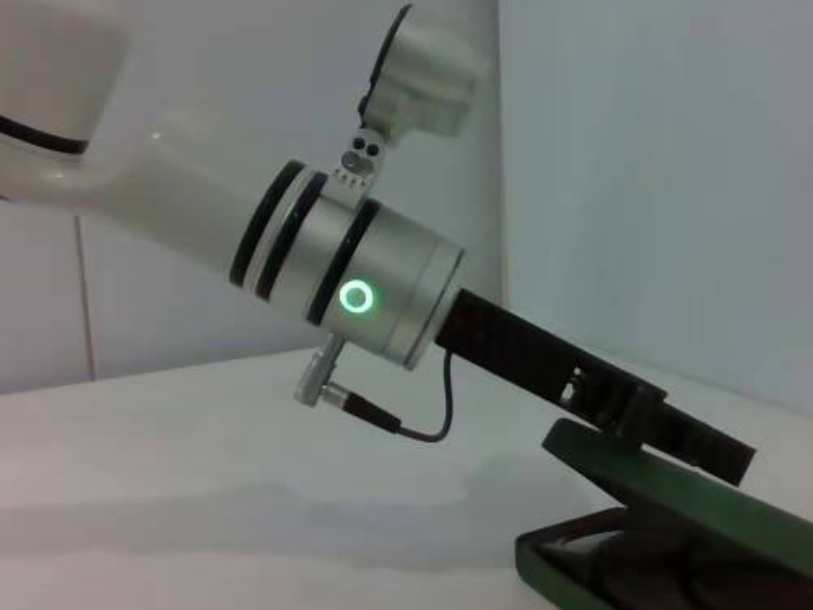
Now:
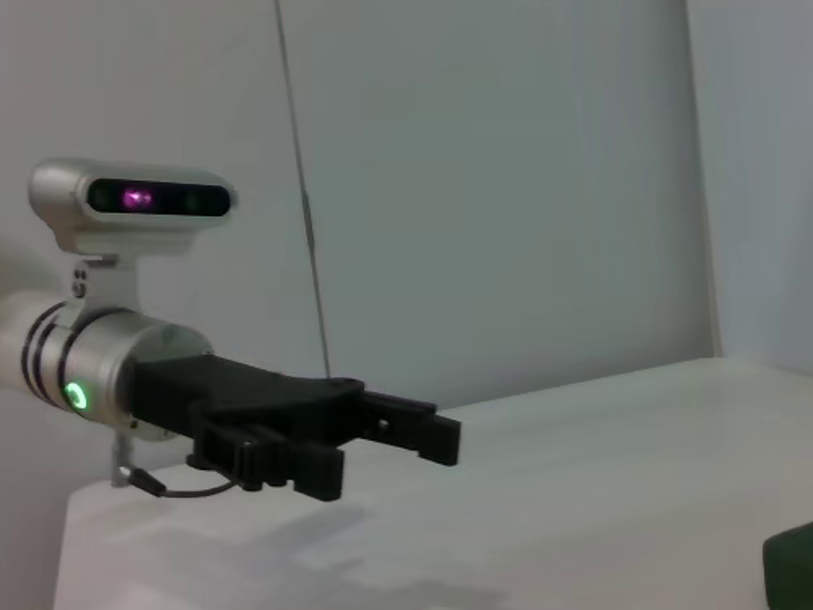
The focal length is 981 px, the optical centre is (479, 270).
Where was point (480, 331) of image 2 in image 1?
hidden
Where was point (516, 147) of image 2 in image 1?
[305, 95]
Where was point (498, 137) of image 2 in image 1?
[286, 83]
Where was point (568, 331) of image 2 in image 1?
hidden
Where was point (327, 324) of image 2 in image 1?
[82, 270]
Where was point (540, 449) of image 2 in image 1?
[303, 412]
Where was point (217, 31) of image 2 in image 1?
out of view
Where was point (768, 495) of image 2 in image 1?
[517, 464]
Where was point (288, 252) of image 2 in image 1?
hidden
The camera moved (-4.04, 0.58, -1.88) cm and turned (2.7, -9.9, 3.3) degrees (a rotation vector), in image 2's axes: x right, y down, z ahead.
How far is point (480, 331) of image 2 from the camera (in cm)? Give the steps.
Match in image 1: hidden, so can't triangulate
Depth ≈ 87.0 cm
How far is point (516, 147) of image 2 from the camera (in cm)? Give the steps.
Match in image 1: (305, 95)
Lens distortion: small
Corrected for the turn = (305, 95) rotated by (-2.7, 9.9, -3.3) degrees = (469, 150)
Disparity in x = 469 - 516 = -47 px
Pixels from centre = 469 - 479 = -10 px
Depth = (focal length * move right - pixels from centre * move ahead) / disparity = (981 * (-4.04) - (-10) * (-1.88)) / (-47) = (-3963.24 - 18.8) / (-47) = -3982.04 / (-47) = 84.7 cm
